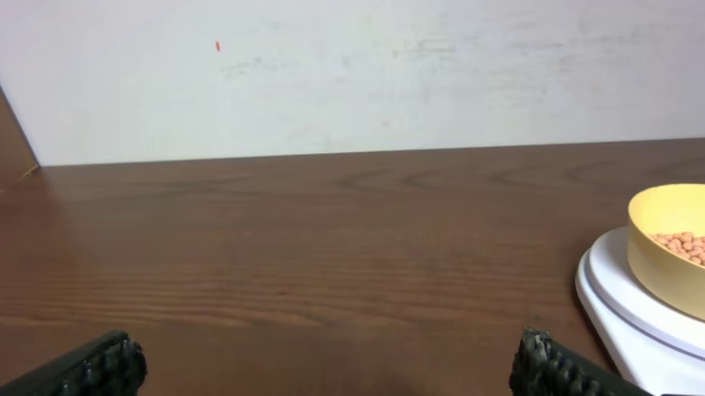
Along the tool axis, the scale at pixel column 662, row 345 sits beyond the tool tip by 120 mm.
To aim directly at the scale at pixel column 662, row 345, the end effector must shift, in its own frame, down.
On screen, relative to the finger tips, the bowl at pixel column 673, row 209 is higher.
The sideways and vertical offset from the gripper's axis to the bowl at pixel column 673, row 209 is 262 mm to the right and 54 mm down.
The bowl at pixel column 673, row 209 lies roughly 336 mm from the fingertips.
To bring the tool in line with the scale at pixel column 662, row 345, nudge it right.
